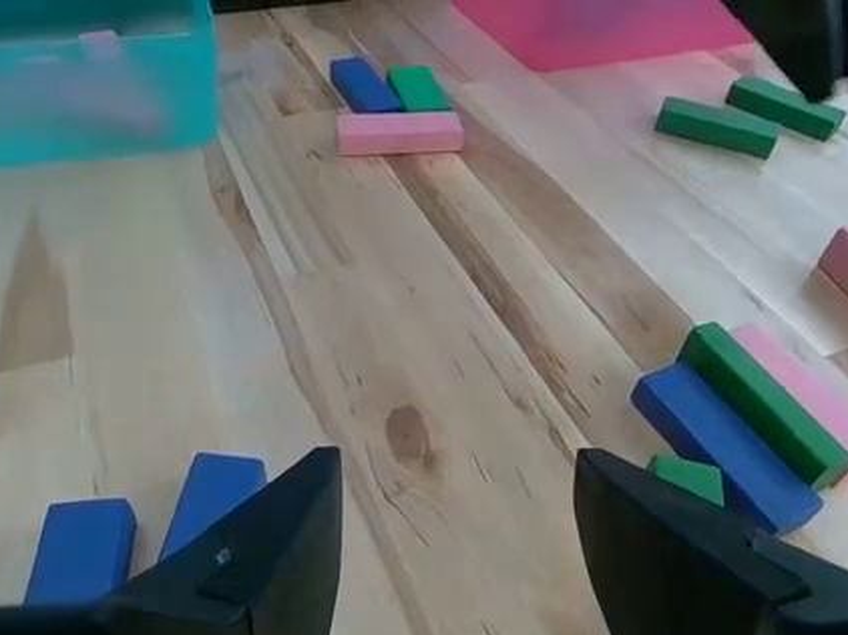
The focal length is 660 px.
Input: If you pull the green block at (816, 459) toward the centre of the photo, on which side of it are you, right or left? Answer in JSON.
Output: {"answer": "left"}
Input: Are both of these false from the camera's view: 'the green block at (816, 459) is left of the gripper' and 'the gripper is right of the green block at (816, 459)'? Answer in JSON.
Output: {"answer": "yes"}
